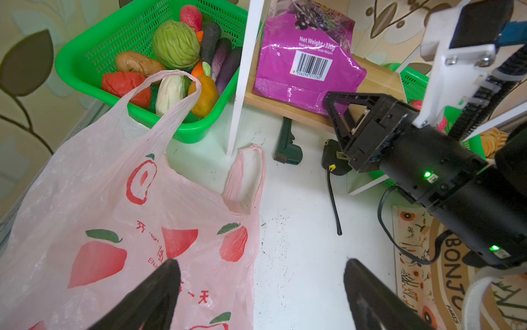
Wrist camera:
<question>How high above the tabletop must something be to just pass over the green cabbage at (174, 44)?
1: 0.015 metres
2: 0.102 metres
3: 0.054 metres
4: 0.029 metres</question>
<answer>2</answer>
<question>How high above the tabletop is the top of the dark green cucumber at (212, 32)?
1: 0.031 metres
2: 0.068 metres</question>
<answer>2</answer>
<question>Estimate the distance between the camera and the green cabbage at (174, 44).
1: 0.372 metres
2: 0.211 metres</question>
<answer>1</answer>
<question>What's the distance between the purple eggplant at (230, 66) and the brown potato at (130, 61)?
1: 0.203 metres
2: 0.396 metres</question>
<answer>1</answer>
